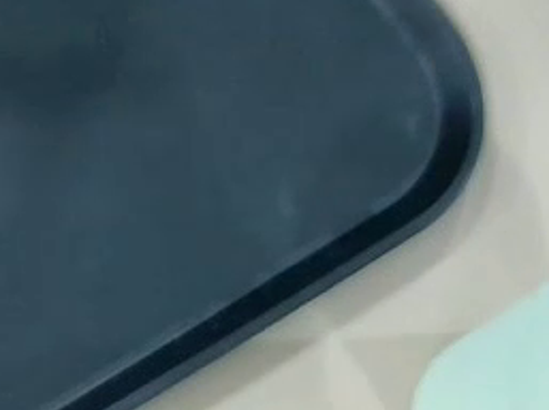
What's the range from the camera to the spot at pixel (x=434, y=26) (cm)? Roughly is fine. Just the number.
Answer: 29
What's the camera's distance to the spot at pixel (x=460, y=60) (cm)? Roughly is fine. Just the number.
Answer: 28
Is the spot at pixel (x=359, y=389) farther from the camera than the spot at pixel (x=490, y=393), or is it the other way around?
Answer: spot at pixel (x=359, y=389)
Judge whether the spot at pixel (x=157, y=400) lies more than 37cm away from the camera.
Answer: No.
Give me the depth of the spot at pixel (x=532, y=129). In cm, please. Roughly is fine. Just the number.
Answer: 29
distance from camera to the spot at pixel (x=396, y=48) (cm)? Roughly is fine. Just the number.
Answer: 29
